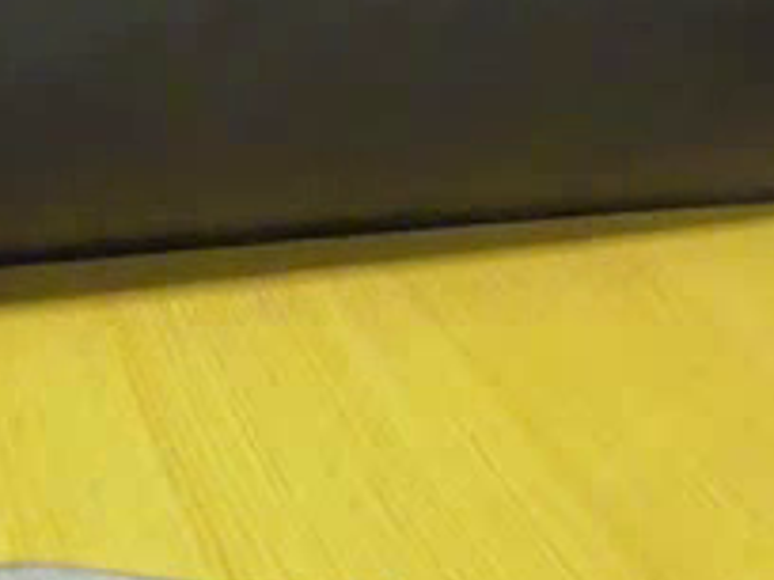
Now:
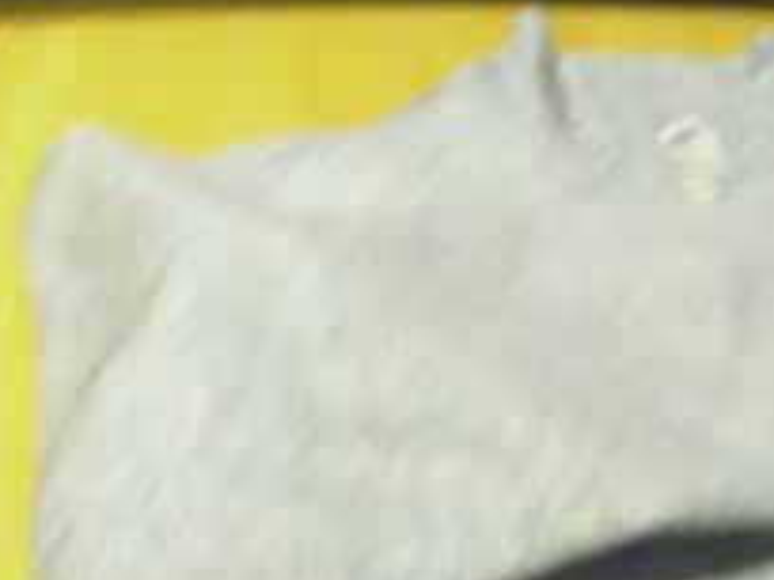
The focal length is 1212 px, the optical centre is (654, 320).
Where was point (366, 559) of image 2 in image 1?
out of view
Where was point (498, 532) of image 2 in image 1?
out of view
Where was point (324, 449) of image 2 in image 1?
out of view
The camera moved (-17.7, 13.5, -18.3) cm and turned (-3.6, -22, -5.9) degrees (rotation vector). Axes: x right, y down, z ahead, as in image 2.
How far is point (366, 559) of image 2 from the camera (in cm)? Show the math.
Match in image 1: out of view, so can't triangulate
Depth: about 26.7 cm
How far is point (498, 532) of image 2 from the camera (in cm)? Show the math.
Match in image 1: out of view, so can't triangulate
Depth: about 26.9 cm
